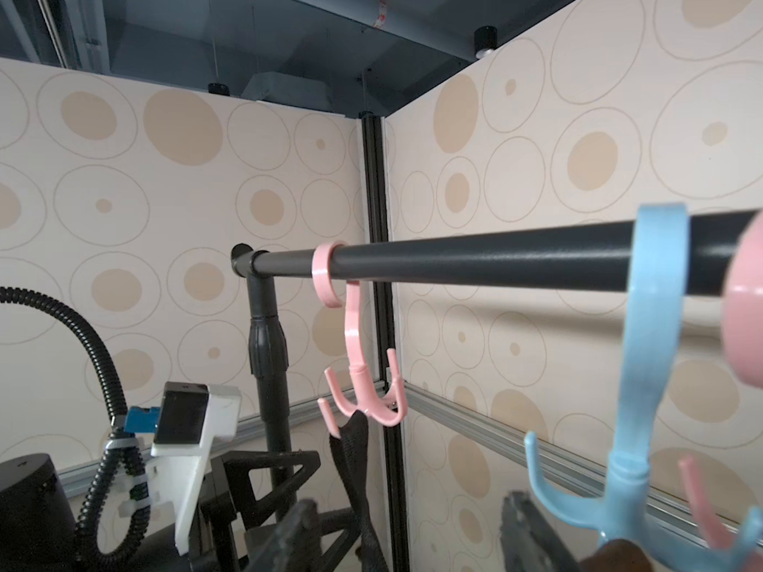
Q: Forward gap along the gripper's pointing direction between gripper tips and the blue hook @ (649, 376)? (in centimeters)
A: 0.9cm
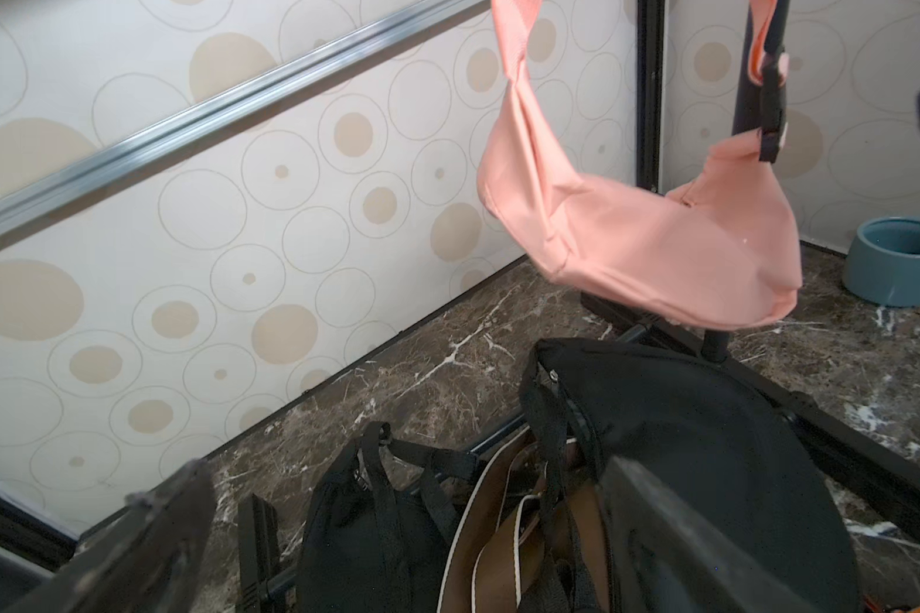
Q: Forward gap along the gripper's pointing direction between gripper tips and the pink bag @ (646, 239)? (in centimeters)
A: 14.4cm
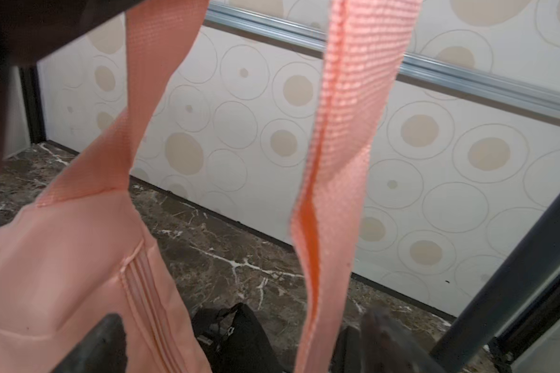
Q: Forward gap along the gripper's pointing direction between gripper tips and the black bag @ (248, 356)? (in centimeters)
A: 18.1cm
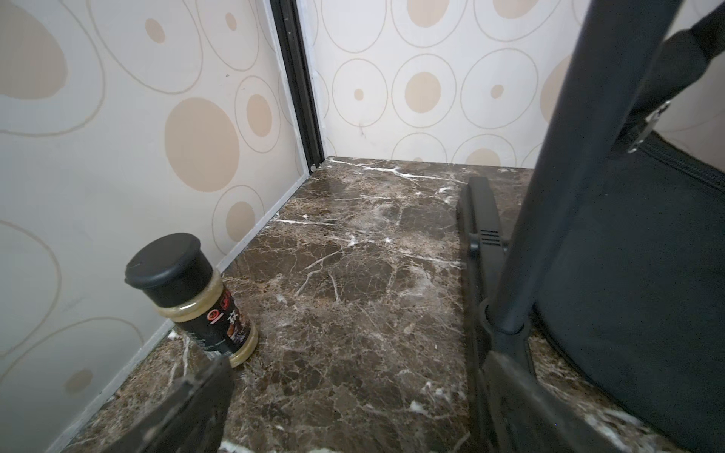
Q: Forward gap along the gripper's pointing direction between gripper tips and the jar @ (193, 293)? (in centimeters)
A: 6.2cm
